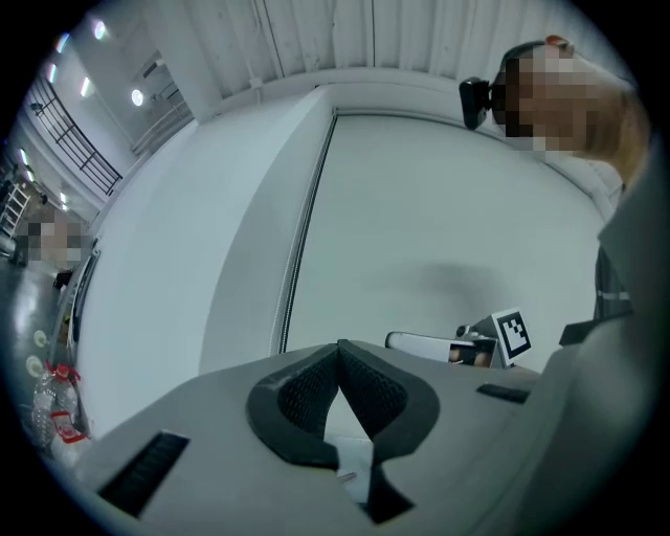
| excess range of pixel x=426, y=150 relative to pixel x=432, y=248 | 0.174 m |
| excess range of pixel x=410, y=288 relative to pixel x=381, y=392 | 0.295 m |
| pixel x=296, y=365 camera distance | 0.068 m |
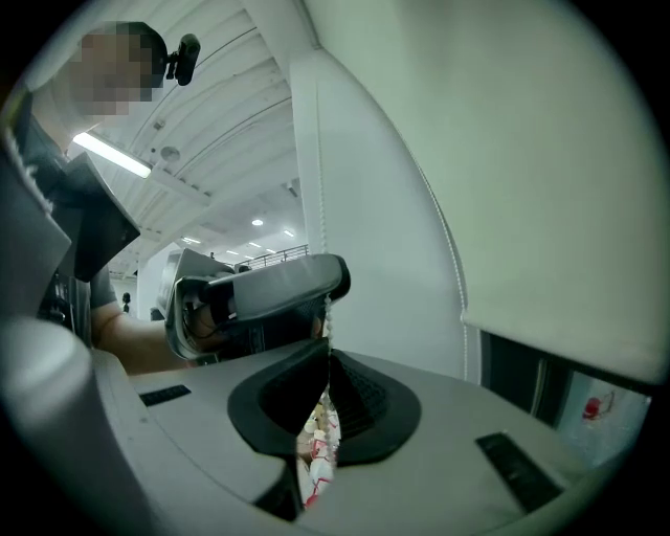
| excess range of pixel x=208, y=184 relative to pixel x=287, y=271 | 1.525 m |
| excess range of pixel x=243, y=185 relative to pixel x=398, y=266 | 1.505 m |
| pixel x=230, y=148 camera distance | 1.238 m |
